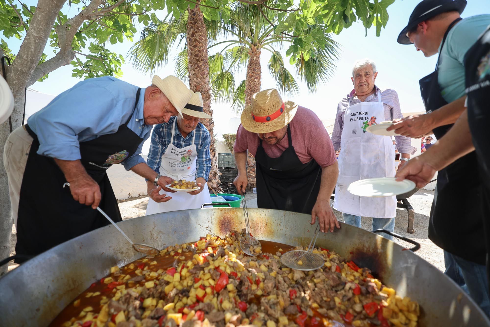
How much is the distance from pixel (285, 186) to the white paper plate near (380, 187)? 2.3 feet
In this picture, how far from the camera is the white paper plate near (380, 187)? 3.4 feet
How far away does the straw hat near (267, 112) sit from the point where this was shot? 4.6 feet
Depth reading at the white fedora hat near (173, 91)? 4.7 feet
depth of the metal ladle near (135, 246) 4.3 feet
